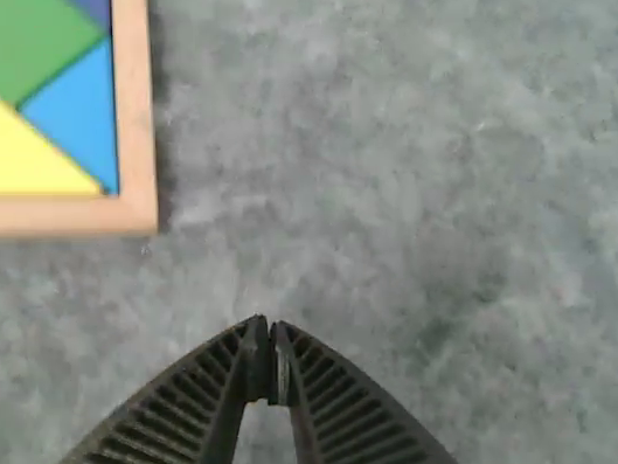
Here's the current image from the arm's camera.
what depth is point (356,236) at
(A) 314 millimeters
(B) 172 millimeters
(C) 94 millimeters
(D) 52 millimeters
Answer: (B)
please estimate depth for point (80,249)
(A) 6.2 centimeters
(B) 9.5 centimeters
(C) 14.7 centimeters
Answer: (C)
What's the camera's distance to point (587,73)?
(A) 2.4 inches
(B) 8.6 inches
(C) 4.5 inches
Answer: (B)
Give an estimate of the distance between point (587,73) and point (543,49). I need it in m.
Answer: 0.021 meters
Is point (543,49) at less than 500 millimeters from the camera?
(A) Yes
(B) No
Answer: (A)
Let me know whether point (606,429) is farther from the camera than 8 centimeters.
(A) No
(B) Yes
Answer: (B)
